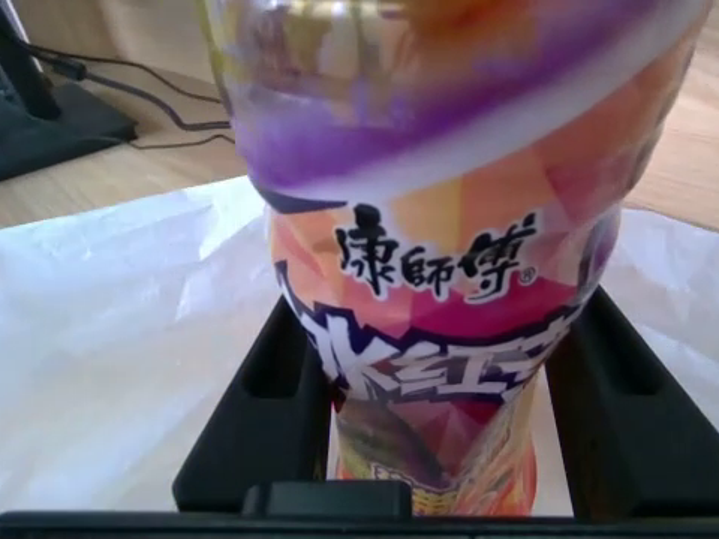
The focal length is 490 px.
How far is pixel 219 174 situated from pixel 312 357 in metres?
0.321

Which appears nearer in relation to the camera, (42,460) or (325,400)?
(325,400)

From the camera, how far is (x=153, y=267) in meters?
0.280

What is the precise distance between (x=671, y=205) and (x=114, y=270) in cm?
32.5

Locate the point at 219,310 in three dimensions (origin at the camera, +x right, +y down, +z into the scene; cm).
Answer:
(-6.9, 2.1, 25.0)

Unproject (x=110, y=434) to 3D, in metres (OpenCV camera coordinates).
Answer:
(-0.096, 0.064, 0.198)

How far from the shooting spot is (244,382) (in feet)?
0.279

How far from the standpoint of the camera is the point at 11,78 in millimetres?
473

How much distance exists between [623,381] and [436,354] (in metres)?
0.036

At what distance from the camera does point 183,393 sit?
209mm

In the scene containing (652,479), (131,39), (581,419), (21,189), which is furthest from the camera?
(131,39)

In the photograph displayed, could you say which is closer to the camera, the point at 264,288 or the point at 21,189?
the point at 264,288

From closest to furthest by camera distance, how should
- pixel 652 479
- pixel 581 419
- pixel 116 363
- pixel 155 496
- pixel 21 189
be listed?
pixel 652 479, pixel 581 419, pixel 155 496, pixel 116 363, pixel 21 189

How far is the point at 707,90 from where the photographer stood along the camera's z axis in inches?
9.33

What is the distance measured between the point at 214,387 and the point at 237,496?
0.493 feet

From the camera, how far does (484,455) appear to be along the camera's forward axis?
9.4 cm

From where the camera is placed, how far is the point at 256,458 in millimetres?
72

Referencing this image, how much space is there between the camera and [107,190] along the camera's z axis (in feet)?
1.244

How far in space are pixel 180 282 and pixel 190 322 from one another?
36mm

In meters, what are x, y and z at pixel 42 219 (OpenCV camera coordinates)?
(-0.215, -0.034, 0.353)

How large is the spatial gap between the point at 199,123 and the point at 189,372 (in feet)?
1.064

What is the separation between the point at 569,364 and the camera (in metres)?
0.091

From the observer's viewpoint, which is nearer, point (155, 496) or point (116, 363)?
point (155, 496)
